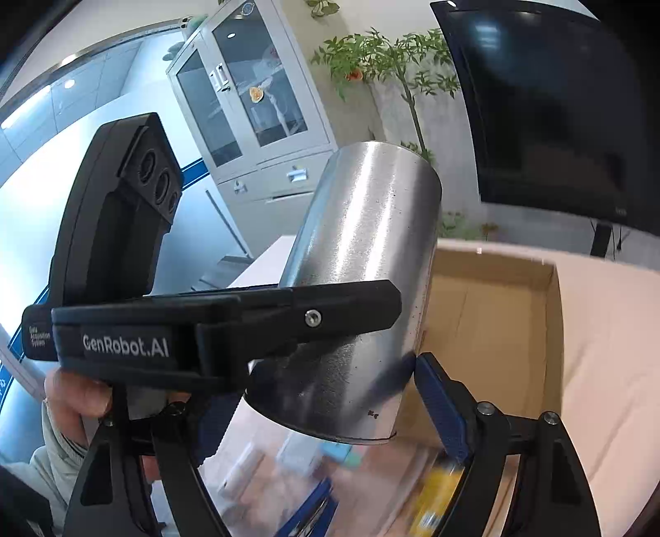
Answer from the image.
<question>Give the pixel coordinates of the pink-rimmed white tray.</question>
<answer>I can't find the pink-rimmed white tray in this picture.</answer>
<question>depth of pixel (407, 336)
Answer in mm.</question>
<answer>Maybe 110 millimeters.</answer>
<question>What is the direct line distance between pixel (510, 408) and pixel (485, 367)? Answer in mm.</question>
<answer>Just about 71 millimeters.</answer>
